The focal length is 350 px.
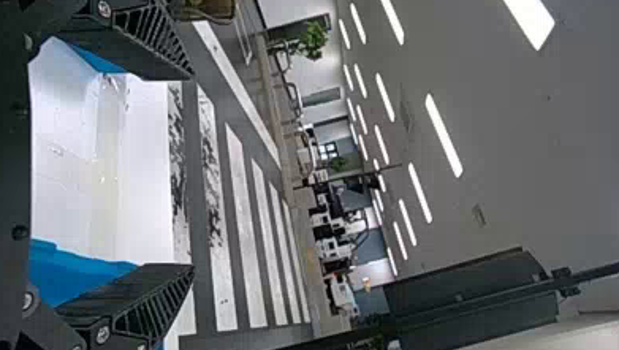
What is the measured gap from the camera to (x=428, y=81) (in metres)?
4.836

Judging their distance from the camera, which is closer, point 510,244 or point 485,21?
point 485,21

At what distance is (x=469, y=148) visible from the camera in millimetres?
4058

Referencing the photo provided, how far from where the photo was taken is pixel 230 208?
11.258 feet

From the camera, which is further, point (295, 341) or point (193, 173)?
point (295, 341)

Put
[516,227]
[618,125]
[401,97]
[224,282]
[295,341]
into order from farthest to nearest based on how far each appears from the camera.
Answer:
[401,97], [295,341], [516,227], [224,282], [618,125]

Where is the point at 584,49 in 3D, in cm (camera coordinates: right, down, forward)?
(168.4, -76.5, 202.7)

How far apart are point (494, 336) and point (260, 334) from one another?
2.390 meters

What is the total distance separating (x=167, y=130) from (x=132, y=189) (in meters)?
0.215

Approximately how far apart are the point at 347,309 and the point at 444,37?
7.743 meters

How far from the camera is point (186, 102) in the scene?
2.963 meters

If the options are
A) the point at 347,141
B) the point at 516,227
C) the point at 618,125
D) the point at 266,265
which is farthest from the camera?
the point at 347,141

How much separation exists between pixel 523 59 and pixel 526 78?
151mm

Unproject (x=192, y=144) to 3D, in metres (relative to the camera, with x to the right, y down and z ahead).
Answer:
(-0.974, -0.251, 2.884)

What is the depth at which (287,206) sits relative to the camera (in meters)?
6.990

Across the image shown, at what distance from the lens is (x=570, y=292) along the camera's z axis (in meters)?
1.406

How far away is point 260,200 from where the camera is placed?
4.776 m

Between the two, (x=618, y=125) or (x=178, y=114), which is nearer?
(x=618, y=125)

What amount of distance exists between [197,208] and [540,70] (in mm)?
2779

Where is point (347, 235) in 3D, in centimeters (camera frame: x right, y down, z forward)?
(115.3, 182.0, 1041.8)

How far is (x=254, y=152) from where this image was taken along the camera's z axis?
518.6 cm

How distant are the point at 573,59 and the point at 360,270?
344.63 inches

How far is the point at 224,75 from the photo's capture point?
4554 millimetres
